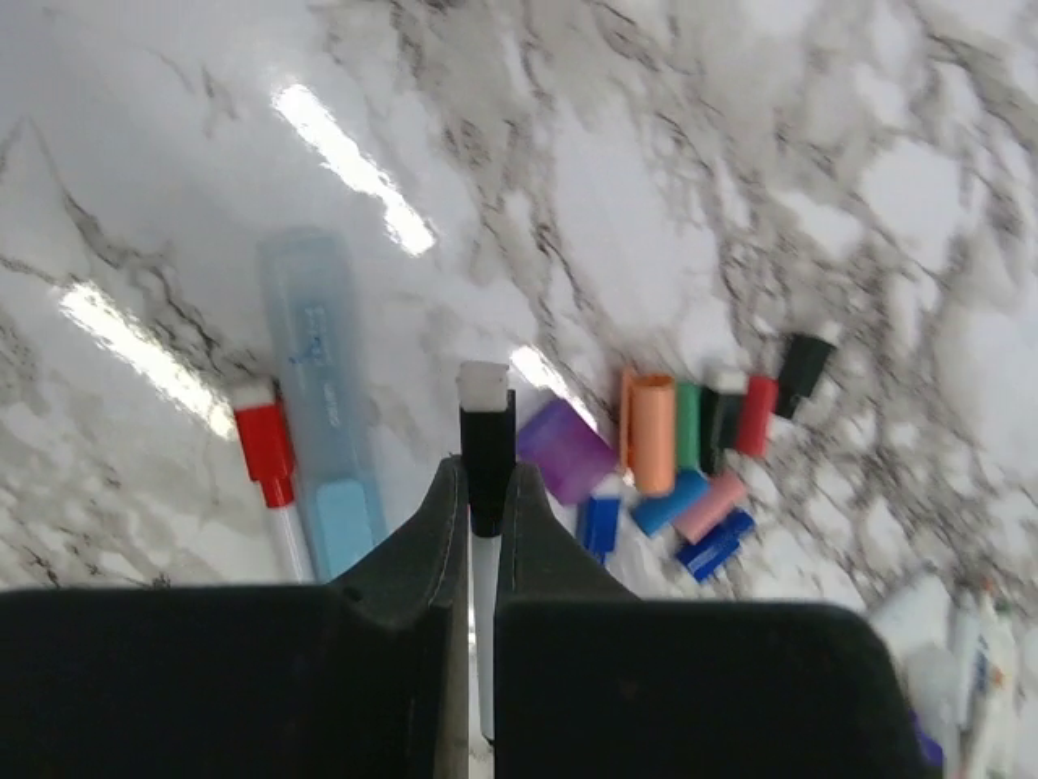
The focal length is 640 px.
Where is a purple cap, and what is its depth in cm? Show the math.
Pixel: (571, 455)
Opposite edges: (531, 418), (595, 485)
Apparent span = sqrt((595 - 531)**2 + (485 - 418)**2) = 93 px
Actual span ~ 3.2 cm
Distance from the camera = focal length * actual span / apparent span = 640 * 3.2 / 93 = 22.0 cm
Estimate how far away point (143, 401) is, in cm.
18.9
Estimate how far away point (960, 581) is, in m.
0.31
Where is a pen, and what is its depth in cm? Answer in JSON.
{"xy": [484, 396], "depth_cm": 13.1}
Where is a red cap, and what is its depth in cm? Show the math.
Pixel: (261, 421)
Opposite edges: (252, 385), (281, 506)
Apparent span = sqrt((281 - 252)**2 + (506 - 385)**2) = 124 px
Actual span ~ 3.9 cm
Distance from the camera = focal length * actual span / apparent span = 640 * 3.9 / 124 = 20.1 cm
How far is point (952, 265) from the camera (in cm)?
25.9
